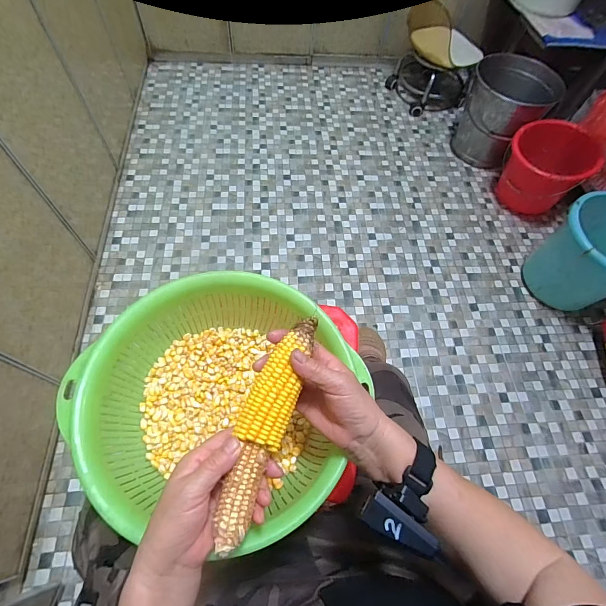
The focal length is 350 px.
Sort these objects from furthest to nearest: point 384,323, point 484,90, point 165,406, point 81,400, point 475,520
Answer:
1. point 484,90
2. point 384,323
3. point 165,406
4. point 81,400
5. point 475,520

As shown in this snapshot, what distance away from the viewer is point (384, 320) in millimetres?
1110

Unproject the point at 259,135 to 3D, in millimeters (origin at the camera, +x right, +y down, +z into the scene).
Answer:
(-184, -706, 1468)

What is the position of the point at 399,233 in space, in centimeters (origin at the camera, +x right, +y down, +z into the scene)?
(35.8, -25.8, 128.7)

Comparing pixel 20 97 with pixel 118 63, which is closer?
pixel 20 97

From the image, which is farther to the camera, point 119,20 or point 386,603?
point 119,20

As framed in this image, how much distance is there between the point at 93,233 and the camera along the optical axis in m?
1.08

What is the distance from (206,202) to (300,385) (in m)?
1.09

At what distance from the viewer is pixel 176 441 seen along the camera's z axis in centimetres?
43.9

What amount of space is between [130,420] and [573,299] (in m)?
1.28

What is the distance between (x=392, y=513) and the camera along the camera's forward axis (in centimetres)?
31.3

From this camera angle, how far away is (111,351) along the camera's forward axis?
0.41 m

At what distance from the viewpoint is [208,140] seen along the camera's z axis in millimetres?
1432

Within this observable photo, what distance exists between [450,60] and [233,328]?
1516 mm

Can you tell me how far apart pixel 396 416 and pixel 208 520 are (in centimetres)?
31.3

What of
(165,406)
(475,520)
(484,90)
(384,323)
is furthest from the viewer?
(484,90)

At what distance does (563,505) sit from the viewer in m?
0.89

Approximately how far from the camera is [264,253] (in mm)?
1199

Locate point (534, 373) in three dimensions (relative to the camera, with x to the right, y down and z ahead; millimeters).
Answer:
(706, 216, 1061)

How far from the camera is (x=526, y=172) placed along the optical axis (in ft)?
4.01

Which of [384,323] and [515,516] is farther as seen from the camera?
[384,323]

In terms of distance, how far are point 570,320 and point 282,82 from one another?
5.103 feet

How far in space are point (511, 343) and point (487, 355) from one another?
9.2cm
